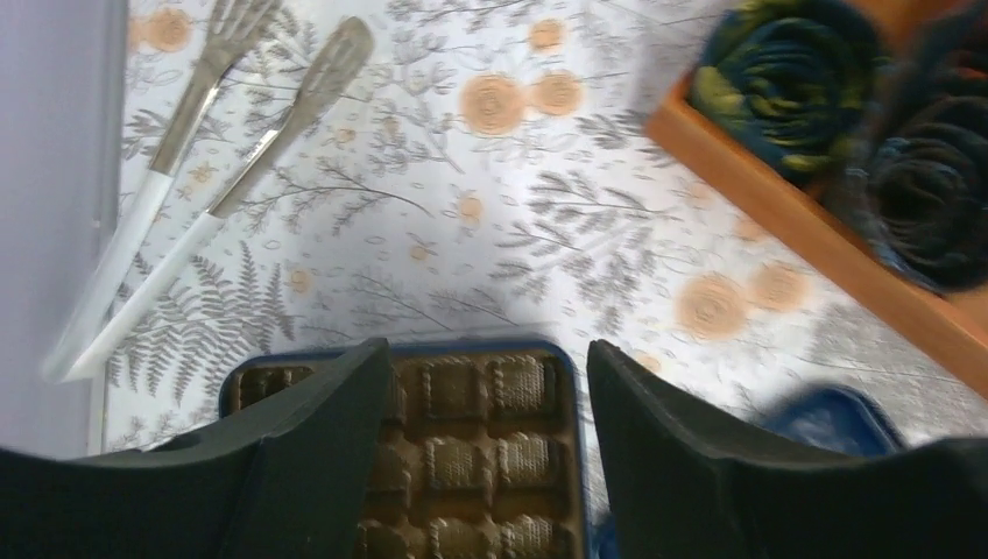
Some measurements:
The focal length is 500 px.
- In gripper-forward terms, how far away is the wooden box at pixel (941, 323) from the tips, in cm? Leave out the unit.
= 6.2
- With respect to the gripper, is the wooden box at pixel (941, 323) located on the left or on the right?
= right
